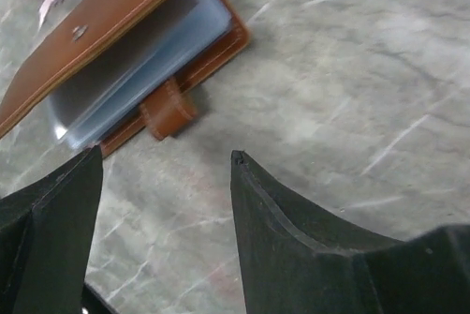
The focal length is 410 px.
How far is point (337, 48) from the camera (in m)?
0.161
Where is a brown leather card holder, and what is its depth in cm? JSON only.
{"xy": [135, 6], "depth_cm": 13.9}
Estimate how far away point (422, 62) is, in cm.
14.7
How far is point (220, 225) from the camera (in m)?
0.179
